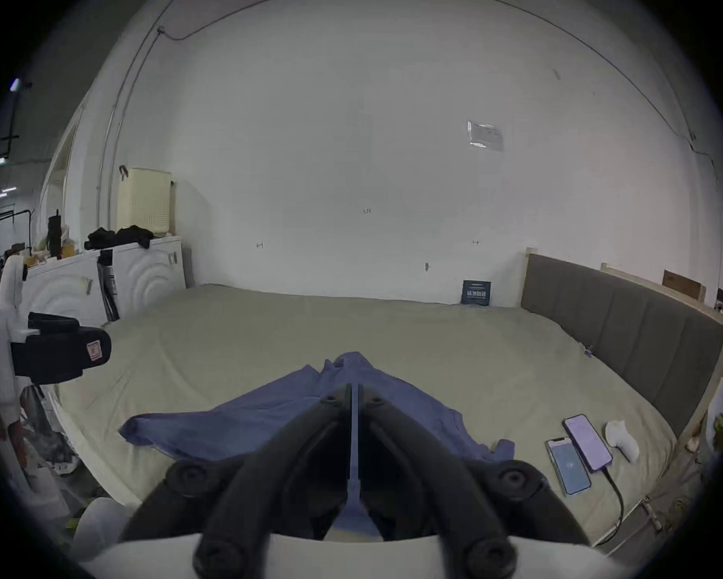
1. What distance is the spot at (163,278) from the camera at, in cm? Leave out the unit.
104.4
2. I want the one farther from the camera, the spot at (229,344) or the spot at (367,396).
spot at (229,344)
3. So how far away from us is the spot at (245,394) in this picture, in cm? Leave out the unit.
42.6
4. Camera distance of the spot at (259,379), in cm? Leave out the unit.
49.0
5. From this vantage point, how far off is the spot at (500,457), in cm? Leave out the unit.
26.8
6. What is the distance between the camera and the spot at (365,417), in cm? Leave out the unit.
8.1
